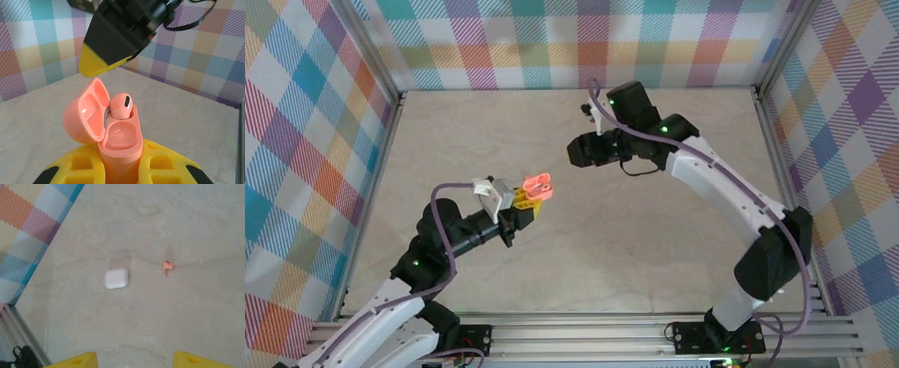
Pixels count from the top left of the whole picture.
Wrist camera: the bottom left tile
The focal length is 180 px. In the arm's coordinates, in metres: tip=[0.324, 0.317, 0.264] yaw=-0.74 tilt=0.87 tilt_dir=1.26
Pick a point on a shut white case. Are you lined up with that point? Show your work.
Shut white case: at (116, 278)
Going straight down, the gripper lands at: (198, 353)
Gap right in the picture: about -0.155 m
Gap up in the picture: about 0.161 m
Picture right, in the arm's axes = (cos(yaw), sin(yaw)) = (cos(-0.74), sin(-0.74)) = (0.738, -0.674)
Picture up, in the arm's axes = (-sin(yaw), cos(yaw)) = (0.674, 0.738)
Move = gap right * picture right + gap up * picture up = -0.155 * (0.738, -0.674) + 0.161 * (0.674, 0.738) = (-0.006, 0.223) m
New position = tip + move = (0.324, 0.317) + (-0.006, 0.223) = (0.318, 0.540) m
Distance to move = sqrt((-0.006)^2 + 0.223^2) = 0.223 m
Lined up (within 0.02 m)? 0.223 >= 0.02, so no
